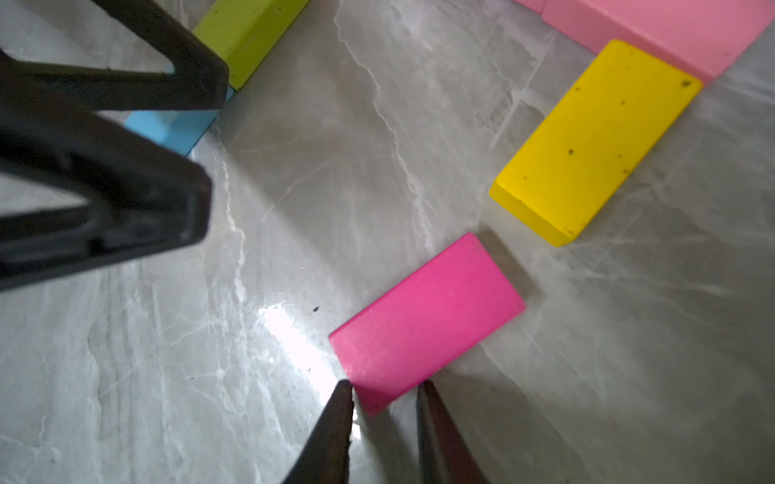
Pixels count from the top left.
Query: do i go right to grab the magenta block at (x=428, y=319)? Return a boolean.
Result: true
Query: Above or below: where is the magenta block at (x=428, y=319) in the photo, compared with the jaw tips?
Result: above
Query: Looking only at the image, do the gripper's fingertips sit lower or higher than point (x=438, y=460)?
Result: higher
